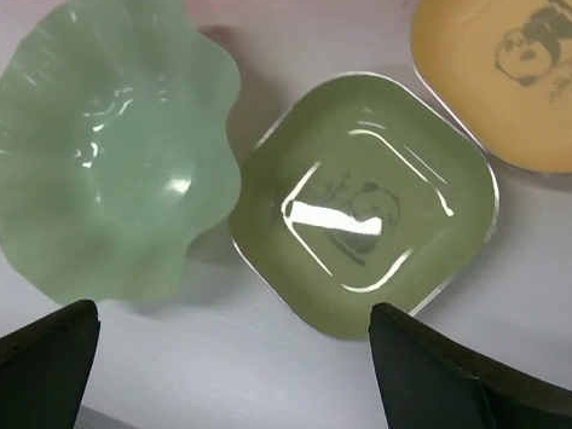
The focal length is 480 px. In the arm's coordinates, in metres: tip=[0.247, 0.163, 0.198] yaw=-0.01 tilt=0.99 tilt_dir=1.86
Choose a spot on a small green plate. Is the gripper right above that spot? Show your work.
Small green plate: pixel (369, 199)
Where the gripper would land: (356, 294)
Error right in the picture ~ 0.009 m
Error up in the picture ~ 0.062 m
Picture right, in the arm's axes = (cos(yaw), sin(yaw)) = (cos(-0.01), sin(-0.01)) = (1.000, -0.010)
Picture up, in the arm's axes = (-sin(yaw), cos(yaw)) = (0.010, 1.000)
Move = error right * picture right + error up * picture up = 0.009 * (1.000, -0.010) + 0.062 * (0.010, 1.000) = (0.010, 0.062) m
Goal = tip + move = (0.247, 0.163) + (0.010, 0.062) = (0.257, 0.225) m
Length of the move = sqrt(0.010**2 + 0.062**2) = 0.063 m
Lined up (within 0.02 m)? 0.063 >= 0.02, so no
